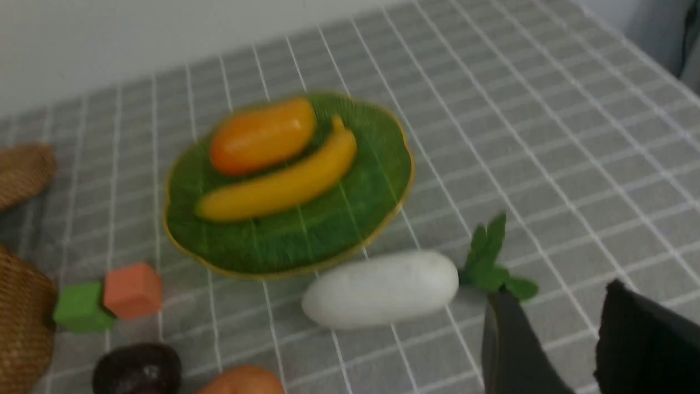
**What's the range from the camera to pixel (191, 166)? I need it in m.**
Pixel (191, 166) sits about 0.532 metres away.

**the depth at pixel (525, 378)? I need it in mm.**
Maybe 77 millimetres.

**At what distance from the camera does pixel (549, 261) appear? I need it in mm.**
It's 423 millimetres away.

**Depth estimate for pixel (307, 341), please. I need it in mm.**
Looks like 417 millimetres.

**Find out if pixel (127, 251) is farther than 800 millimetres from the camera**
nope

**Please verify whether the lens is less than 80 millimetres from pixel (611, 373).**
nope

